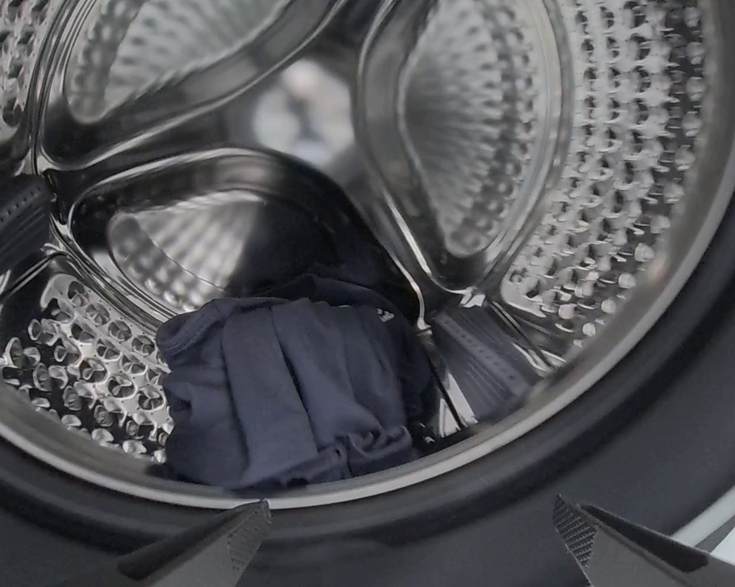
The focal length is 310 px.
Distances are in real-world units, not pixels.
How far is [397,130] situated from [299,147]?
0.254ft

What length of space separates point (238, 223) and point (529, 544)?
0.298 meters

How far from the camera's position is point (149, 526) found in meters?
0.082

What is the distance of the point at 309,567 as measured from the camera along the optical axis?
91mm

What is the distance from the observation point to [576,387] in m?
0.112

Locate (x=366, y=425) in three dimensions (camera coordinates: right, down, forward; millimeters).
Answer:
(-2, 72, 157)

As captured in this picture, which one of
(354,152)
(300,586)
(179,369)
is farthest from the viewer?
(354,152)

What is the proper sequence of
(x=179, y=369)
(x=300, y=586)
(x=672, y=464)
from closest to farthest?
(x=672, y=464)
(x=300, y=586)
(x=179, y=369)

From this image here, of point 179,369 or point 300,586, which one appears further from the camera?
point 179,369

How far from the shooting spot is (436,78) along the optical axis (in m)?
0.230

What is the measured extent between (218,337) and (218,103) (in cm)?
17.5

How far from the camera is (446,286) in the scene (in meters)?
0.342

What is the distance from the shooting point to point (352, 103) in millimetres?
220

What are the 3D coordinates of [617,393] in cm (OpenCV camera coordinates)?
(10.2, 3.8, 9.6)

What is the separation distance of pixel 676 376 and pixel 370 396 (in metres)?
0.151

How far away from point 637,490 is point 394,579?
0.324ft

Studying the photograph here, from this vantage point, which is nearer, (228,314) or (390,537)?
(390,537)

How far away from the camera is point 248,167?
0.240m

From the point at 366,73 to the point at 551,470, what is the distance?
27.3 centimetres

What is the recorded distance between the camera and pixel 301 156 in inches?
9.41

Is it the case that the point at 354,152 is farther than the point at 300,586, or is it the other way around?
the point at 354,152

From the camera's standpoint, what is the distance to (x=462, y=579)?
0.077 m

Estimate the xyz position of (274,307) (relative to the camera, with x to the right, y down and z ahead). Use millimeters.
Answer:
(-55, 7, 178)
